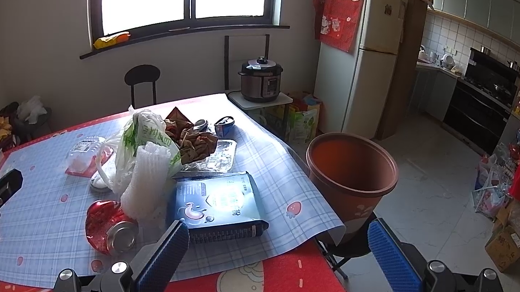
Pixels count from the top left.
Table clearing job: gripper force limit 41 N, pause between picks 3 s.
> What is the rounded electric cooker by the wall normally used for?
Cooking food
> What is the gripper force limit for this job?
41 N
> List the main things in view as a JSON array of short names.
["table", "checked tablecloth", "plastic bags", "blue box", "crushed red can", "terracotta-coloured bin", "electric cooker", "fridge", "black chair", "window", "oven"]
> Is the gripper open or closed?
Open
